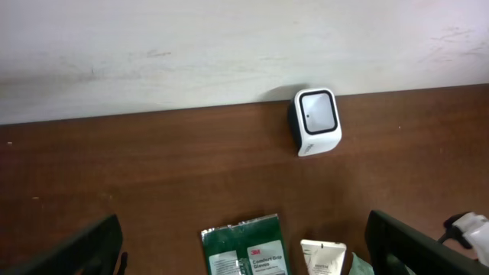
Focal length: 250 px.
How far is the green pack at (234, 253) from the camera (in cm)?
44.6
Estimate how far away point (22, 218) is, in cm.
43.0
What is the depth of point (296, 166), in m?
0.532
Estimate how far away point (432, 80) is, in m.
0.631
